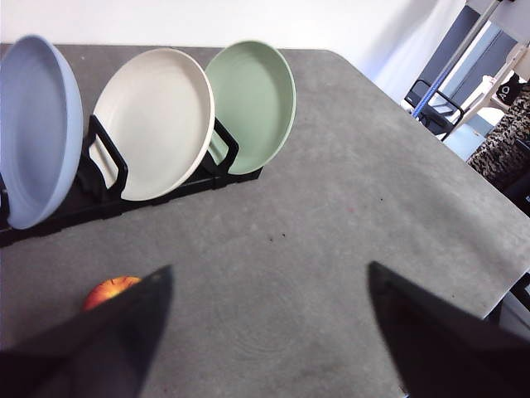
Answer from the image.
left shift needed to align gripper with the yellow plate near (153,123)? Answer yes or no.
Yes.
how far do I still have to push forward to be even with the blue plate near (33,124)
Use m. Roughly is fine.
Roughly 0.32 metres.
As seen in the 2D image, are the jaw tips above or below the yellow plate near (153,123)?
The jaw tips appear below the yellow plate near (153,123) in the 2D image.
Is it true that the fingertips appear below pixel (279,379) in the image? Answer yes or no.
No.
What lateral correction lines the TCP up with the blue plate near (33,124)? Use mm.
I'd say 271 millimetres left.
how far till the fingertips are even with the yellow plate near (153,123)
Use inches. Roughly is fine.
Around 15 inches to go.
